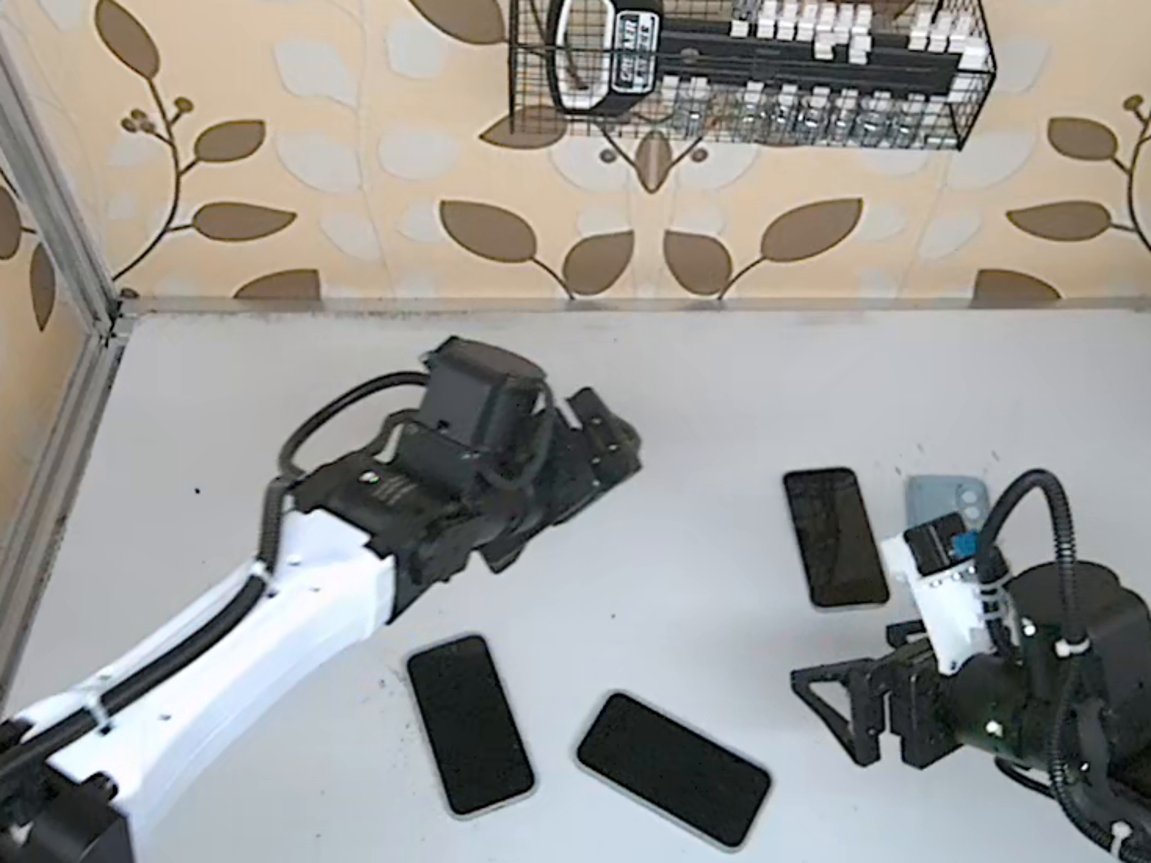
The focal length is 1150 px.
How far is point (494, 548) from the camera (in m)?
0.773
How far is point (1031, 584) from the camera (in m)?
0.634
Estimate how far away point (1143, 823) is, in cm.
56.5
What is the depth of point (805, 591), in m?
1.004
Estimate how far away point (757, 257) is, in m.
1.218
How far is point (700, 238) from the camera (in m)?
1.204
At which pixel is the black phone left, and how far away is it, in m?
(479, 740), 0.917 m
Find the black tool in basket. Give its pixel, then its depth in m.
(613, 50), 0.853 m
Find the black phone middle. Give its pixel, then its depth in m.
(639, 744), 0.923 m
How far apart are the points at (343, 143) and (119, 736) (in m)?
0.756
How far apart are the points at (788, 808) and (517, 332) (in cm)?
55.9
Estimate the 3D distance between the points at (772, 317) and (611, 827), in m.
0.566
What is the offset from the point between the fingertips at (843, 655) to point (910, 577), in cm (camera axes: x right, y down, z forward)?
2.2, -6.6, -8.5
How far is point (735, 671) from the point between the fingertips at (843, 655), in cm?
14.4
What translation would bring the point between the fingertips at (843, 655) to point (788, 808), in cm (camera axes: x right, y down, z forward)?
-2.2, 13.6, 8.9
